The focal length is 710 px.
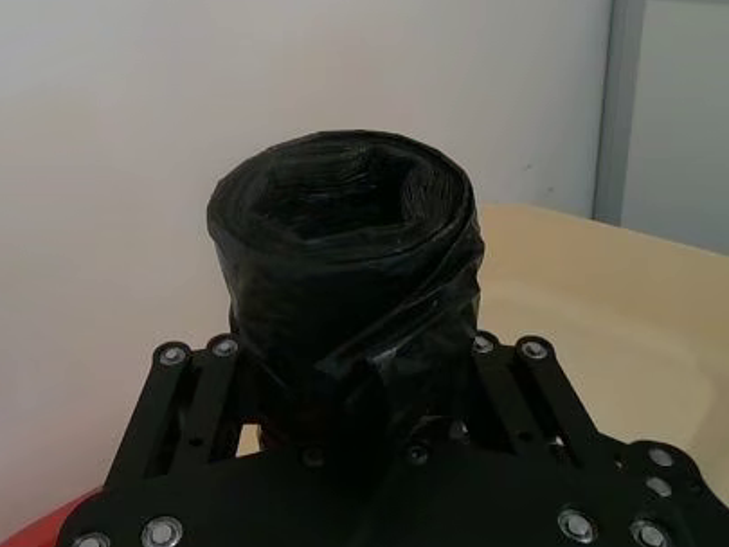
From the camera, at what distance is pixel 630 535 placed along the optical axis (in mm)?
106

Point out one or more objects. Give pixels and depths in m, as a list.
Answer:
- bag (344,249): 0.122 m

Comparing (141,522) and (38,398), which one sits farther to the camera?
(38,398)

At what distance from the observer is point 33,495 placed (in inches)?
14.86

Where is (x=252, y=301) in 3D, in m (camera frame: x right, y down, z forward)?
(-0.021, 0.005, 0.132)

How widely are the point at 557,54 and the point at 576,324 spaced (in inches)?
11.95

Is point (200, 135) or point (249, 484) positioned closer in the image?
point (249, 484)

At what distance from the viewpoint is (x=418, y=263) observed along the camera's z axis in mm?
123

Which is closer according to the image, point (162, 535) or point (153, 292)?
point (162, 535)

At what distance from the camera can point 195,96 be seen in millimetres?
395

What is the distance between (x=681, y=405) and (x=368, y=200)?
0.434m

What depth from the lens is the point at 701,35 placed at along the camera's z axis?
74.1 cm

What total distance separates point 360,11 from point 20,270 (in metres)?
0.283

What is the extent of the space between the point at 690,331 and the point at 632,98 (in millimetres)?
368

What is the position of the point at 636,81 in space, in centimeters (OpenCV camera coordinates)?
(30.6, -21.7, 80.3)

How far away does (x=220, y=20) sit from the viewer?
15.50 inches

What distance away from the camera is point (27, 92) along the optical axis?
1.041 feet

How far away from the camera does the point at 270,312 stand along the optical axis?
130 millimetres
